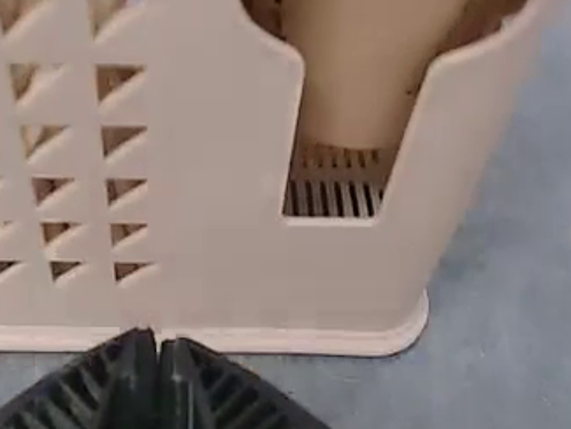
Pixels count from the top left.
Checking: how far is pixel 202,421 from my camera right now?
Roughly 10.5 centimeters
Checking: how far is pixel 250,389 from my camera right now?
Roughly 10.9 centimeters
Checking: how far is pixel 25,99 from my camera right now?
Roughly 14.4 centimeters
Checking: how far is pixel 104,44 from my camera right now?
Roughly 13.6 centimeters
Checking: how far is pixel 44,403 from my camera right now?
Roughly 10.2 centimeters
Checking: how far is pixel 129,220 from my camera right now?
Roughly 17.6 centimeters
